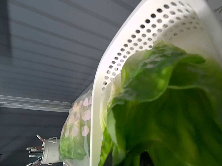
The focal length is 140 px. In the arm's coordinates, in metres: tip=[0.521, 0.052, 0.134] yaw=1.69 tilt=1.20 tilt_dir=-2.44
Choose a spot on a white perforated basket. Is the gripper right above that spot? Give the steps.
White perforated basket: at (151, 9)
Spot straight below the gripper: (212, 155)
Error right in the picture ≈ -0.002 m
Error up in the picture ≈ 0.158 m
Picture right, in the arm's axes = (cos(yaw), sin(yaw)) = (cos(1.69), sin(1.69)) = (-0.119, 0.993)
Picture up, in the arm's axes = (-sin(yaw), cos(yaw)) = (-0.993, -0.119)
Move = error right × picture right + error up × picture up = -0.002 × (-0.119, 0.993) + 0.158 × (-0.993, -0.119) = (-0.157, -0.021) m
Goal = tip + move = (0.521, 0.052) + (-0.157, -0.021) = (0.364, 0.031) m
Distance to move = √((-0.157)² + (-0.021)²) = 0.158 m
Lined up (within 0.02 m)? 0.158 ≥ 0.02, so no
